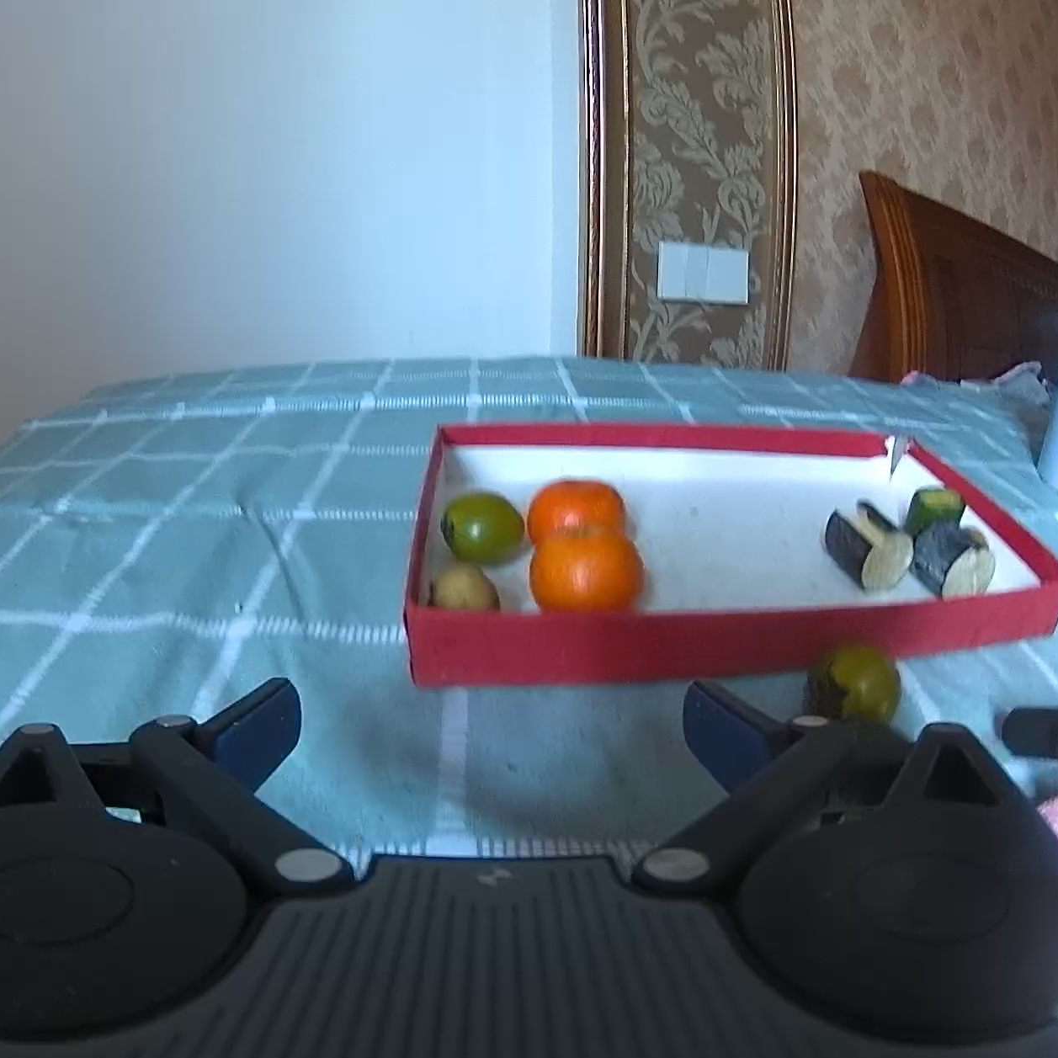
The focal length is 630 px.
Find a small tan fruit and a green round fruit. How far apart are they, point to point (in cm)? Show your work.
Small tan fruit: pixel (465, 587), depth ~ 22.2 cm
Green round fruit: pixel (481, 527), depth ~ 26.8 cm
Gap in the image plane ~ 2.2 cm
Depth gap = 26.8 - 22.2 = 4.6 cm
Straight-line distance = sqrt(gap in the image plane**2 + depth gap**2) = sqrt(2.2**2 + 4.6**2) = 5.1 cm
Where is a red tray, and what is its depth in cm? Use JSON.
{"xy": [679, 649], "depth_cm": 20.3}
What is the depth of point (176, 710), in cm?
19.7
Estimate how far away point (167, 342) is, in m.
0.80
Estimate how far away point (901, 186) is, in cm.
92.8
